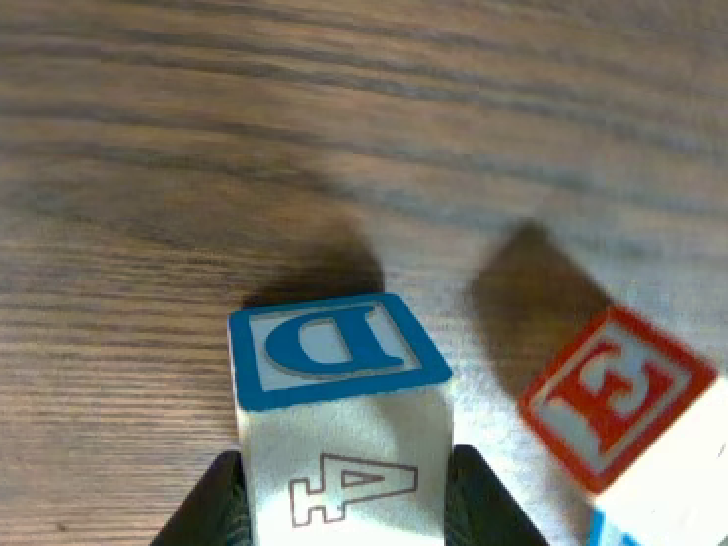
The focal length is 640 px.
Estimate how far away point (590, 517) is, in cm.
14.9
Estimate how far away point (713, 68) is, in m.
0.120
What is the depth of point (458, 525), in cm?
8.6
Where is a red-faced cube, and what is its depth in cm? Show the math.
Pixel: (675, 456)
Endpoints: (589, 495), (720, 372)
Size in the image = √((720 − 589)² + (495 − 372)²) = 180 px
Actual size ≈ 3.0 cm
Distance = focal length × actual size ÷ size in the image = 640 × 3.0 ÷ 180 = 10.7 cm
